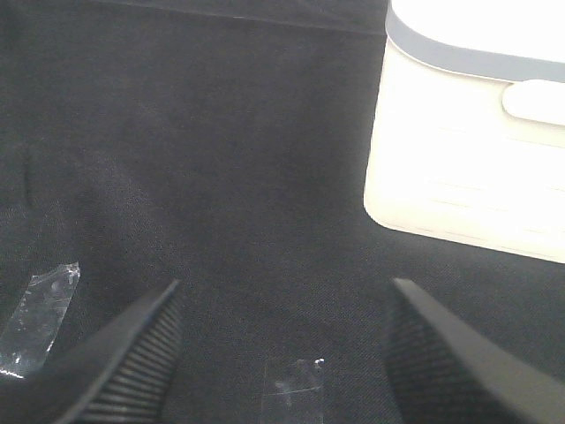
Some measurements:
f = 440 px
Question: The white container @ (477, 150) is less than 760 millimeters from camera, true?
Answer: Yes.

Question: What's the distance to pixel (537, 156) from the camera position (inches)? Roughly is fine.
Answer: Roughly 12 inches.

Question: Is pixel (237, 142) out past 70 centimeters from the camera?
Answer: No.

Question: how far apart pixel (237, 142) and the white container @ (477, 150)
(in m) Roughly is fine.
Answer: roughly 0.26 meters

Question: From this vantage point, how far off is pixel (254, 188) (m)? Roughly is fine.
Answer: Pixel (254, 188) sits about 0.45 meters away.

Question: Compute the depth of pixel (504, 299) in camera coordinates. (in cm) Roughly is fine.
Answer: 38 centimeters from the camera.

